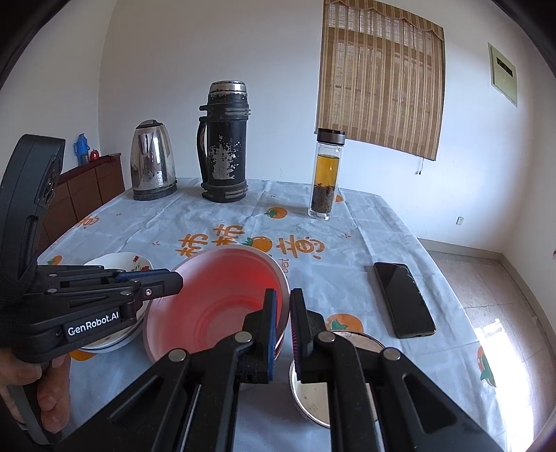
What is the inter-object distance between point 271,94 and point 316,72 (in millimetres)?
412

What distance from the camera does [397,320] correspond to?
0.834 ft

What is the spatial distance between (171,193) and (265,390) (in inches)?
24.73

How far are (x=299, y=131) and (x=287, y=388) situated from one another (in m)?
1.757

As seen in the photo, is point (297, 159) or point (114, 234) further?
point (297, 159)

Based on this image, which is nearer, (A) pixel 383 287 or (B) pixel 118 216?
(A) pixel 383 287

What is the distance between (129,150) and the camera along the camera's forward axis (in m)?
1.793

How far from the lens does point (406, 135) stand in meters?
1.466

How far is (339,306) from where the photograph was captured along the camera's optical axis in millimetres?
286

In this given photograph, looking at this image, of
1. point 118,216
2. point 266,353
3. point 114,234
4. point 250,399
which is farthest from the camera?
point 118,216

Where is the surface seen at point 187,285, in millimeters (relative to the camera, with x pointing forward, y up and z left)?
(167, -39, 79)

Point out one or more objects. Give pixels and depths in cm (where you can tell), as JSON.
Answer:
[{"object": "wooden cabinet", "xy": [87, 194]}, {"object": "bowl", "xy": [215, 306], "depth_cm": 16.8}, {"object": "black phone", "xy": [403, 299], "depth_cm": 28.9}]

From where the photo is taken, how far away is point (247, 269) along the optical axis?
0.540 ft

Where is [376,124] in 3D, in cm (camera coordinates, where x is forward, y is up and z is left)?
(148.6, 97.4, -81.2)

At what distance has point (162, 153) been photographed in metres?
0.546

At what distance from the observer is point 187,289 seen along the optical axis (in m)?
0.167

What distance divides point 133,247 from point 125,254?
10.2 cm

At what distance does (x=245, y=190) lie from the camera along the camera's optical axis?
23.16 inches
